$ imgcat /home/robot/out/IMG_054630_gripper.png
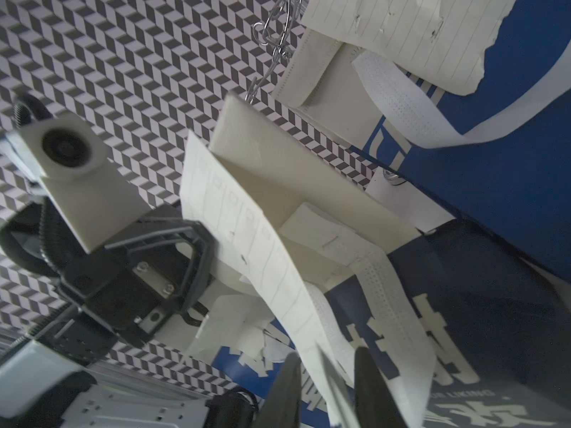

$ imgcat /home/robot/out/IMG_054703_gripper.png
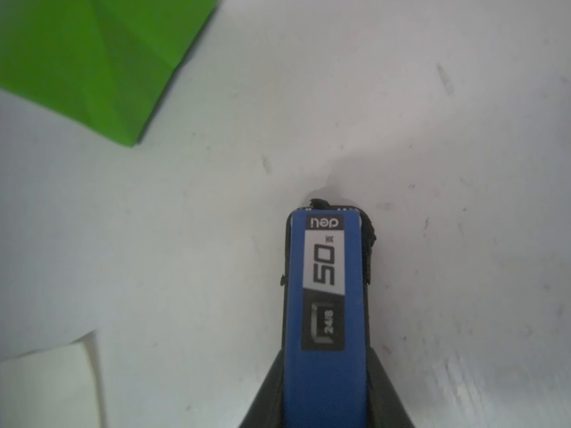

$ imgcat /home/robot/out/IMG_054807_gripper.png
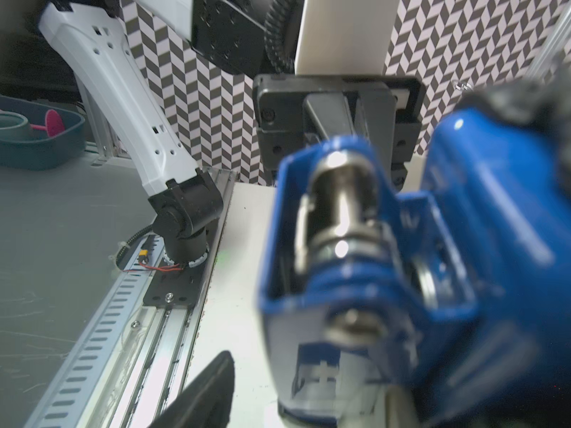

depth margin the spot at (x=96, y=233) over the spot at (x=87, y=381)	6.2 inches.
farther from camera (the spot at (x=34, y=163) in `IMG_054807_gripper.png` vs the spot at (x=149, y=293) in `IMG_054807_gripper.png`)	The spot at (x=34, y=163) in `IMG_054807_gripper.png`.
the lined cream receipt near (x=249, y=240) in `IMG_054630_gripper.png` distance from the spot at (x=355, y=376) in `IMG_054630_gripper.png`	2.7 inches.
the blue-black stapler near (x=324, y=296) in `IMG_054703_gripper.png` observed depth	3.0 inches.
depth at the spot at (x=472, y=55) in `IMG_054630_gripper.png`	5.5 inches.
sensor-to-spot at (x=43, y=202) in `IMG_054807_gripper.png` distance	19.3 inches.
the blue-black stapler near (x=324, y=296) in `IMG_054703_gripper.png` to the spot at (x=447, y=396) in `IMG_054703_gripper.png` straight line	3.2 inches.
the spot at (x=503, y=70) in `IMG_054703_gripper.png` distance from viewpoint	4.4 inches.
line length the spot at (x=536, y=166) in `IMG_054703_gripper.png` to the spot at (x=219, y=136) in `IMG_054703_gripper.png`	6.5 inches.
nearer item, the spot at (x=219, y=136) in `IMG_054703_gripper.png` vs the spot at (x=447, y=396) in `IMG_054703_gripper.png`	The spot at (x=447, y=396) in `IMG_054703_gripper.png`.
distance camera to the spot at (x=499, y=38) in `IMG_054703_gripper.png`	4.5 inches.
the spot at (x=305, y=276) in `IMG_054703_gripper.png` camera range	3.1 inches.
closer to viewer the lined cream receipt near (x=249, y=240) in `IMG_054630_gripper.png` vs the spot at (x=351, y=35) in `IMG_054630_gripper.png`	The lined cream receipt near (x=249, y=240) in `IMG_054630_gripper.png`.
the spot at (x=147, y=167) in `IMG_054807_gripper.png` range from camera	13.6 inches.
